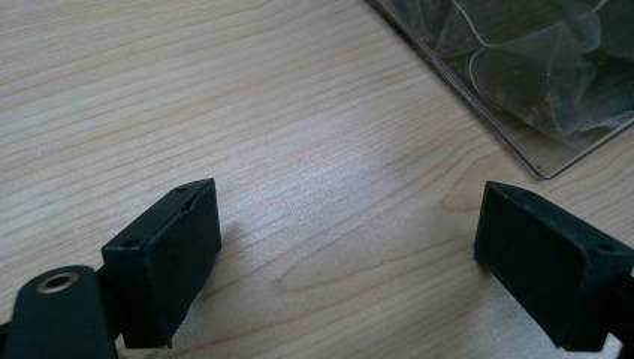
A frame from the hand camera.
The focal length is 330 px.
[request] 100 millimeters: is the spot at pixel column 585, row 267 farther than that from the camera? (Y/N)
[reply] N
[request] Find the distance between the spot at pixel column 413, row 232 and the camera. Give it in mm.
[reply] The camera's distance to the spot at pixel column 413, row 232 comes out to 122 millimeters.
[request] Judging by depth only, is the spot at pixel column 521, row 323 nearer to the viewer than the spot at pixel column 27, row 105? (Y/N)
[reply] Y
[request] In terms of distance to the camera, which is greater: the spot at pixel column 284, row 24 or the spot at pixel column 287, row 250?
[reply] Seen from the camera, of the spot at pixel column 284, row 24 and the spot at pixel column 287, row 250 the further one is the spot at pixel column 284, row 24.
